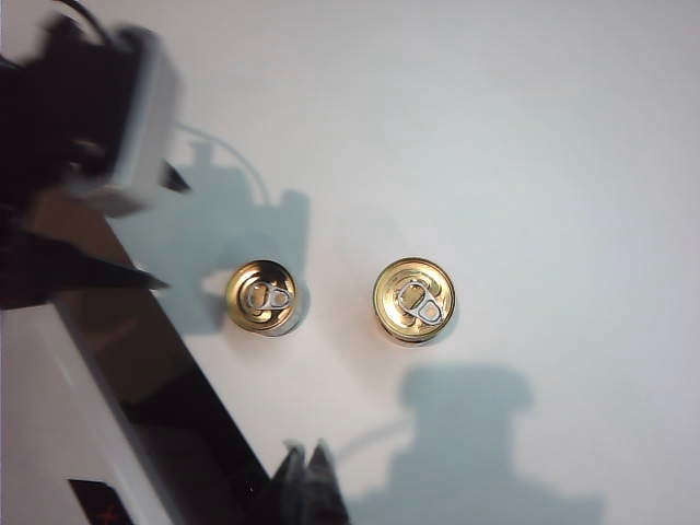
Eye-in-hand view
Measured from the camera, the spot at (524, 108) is 0.42 meters away.
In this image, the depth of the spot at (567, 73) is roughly 0.42 meters.
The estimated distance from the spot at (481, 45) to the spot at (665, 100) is 0.16 meters.
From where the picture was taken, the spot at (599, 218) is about 0.40 meters away.
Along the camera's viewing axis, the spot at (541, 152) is 0.41 meters out.
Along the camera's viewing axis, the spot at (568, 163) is 0.41 meters out.
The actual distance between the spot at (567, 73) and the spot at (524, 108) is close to 0.05 meters.
